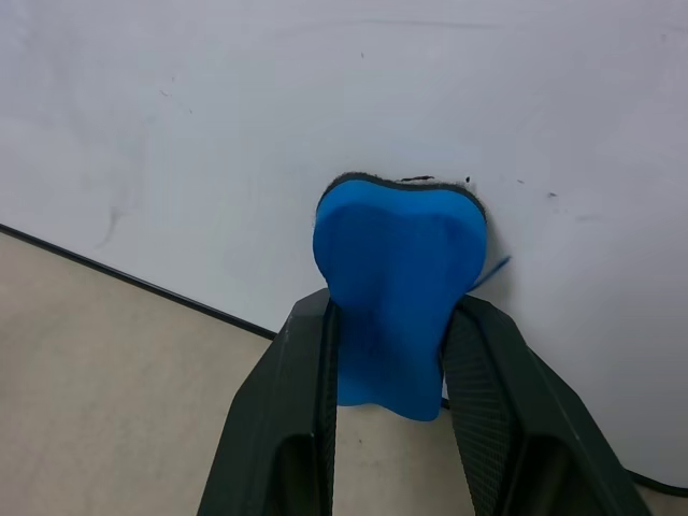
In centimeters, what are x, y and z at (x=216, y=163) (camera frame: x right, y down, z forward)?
(-3.1, -2.4, 10.7)

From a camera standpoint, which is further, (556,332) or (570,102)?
(556,332)

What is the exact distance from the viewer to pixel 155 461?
13.0cm

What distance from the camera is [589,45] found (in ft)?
0.23

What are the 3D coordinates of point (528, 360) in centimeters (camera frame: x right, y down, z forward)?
(3.2, 1.7, 7.0)

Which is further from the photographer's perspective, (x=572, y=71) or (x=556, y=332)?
(x=556, y=332)

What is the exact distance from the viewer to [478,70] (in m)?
0.08

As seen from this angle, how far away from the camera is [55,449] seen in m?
0.13

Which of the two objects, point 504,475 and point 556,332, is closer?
point 504,475

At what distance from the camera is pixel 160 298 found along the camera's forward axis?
153 mm

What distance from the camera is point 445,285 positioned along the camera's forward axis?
84mm

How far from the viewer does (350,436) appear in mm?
125

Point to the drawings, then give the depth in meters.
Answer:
(500, 267), 0.097 meters

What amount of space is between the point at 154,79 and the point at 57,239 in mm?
88

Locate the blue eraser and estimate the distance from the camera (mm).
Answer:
(399, 290), 85 mm

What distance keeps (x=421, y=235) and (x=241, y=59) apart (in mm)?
53

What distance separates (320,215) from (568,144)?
4.9 centimetres

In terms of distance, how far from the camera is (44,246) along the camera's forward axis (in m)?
0.16

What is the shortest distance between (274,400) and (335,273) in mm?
31
